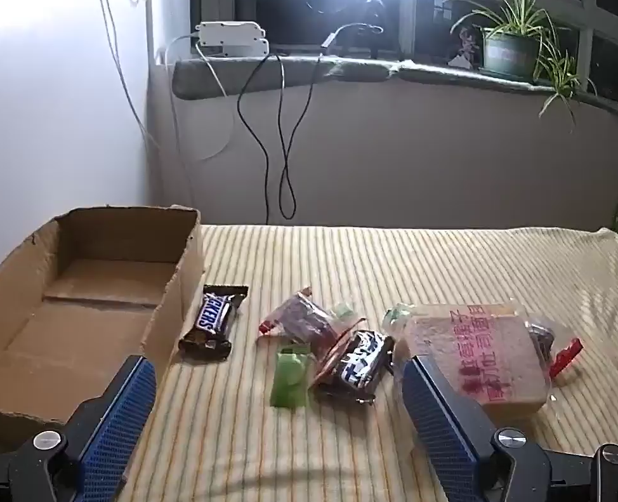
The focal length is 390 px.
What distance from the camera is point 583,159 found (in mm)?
763

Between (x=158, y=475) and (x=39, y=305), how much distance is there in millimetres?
223

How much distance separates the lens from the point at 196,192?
784 mm

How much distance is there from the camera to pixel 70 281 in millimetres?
345

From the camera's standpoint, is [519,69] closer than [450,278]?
No

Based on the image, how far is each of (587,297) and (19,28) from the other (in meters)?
0.685

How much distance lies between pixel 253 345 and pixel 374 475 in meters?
0.142

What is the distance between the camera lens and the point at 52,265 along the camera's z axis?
0.340 meters

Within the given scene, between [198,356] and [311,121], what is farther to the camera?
[311,121]

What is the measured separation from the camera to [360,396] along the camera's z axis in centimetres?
24.3

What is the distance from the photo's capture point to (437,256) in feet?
1.426

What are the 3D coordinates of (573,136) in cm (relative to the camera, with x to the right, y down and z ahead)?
(62.6, -26.8, 73.5)

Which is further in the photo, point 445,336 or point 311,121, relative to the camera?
point 311,121

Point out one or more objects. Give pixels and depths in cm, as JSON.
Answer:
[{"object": "bagged bread slice", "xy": [474, 358], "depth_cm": 23.7}, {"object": "green packet", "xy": [292, 381], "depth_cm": 25.4}, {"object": "empty cardboard box", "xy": [59, 317], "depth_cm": 30.1}, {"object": "potted plant", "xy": [516, 38], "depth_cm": 67.0}]

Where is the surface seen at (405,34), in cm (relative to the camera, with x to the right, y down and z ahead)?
(38.0, -82.2, 129.6)

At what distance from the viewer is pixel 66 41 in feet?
1.205

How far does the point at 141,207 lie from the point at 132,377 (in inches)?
12.30

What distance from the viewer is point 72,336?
282 mm
